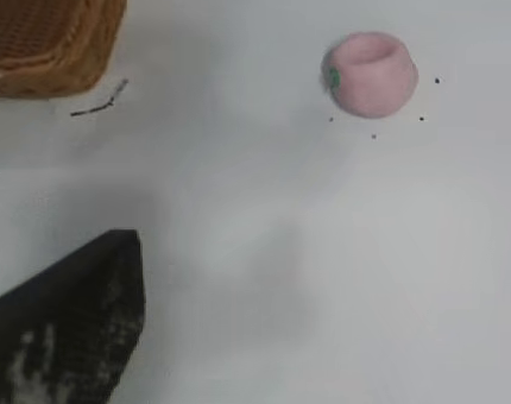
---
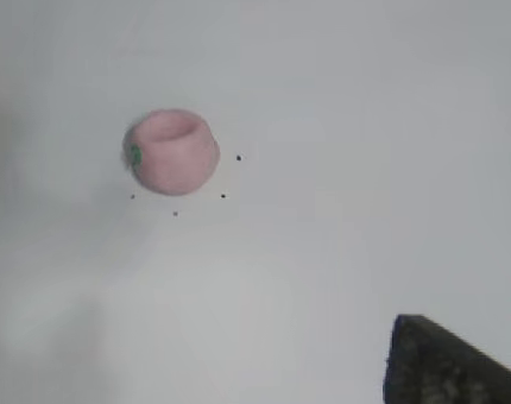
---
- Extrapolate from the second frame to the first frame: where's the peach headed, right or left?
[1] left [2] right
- [2]
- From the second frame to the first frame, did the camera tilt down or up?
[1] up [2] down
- [2]
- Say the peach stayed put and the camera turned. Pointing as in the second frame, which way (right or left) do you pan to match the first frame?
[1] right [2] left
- [2]
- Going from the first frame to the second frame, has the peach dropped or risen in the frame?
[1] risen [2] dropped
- [2]
